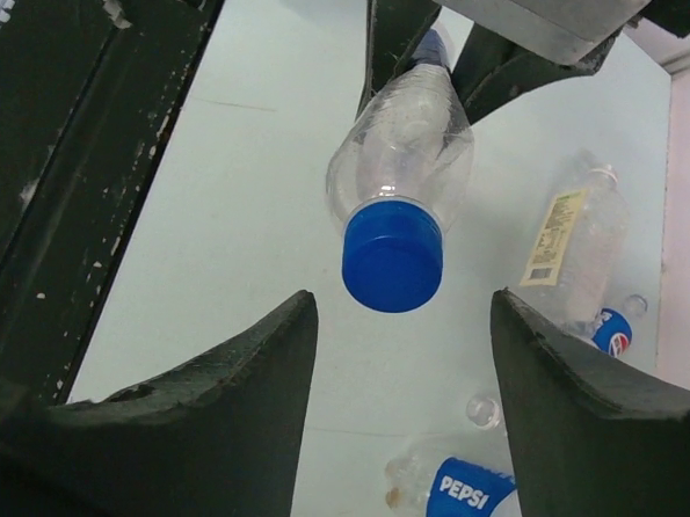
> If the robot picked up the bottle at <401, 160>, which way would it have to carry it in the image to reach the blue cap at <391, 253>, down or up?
down
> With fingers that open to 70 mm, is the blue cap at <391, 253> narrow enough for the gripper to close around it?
yes
